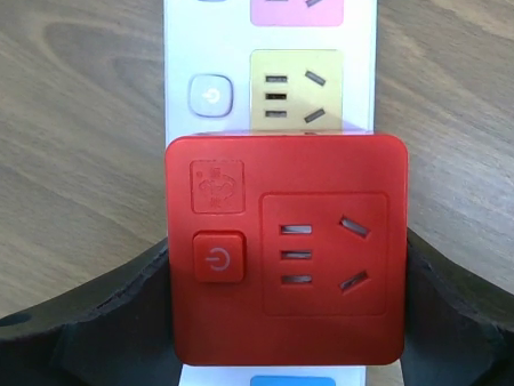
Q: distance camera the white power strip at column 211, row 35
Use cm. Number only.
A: 16.1
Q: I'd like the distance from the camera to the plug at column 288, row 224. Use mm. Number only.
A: 113
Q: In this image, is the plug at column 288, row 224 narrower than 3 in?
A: yes
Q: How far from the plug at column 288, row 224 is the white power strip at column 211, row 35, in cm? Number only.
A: 8.4
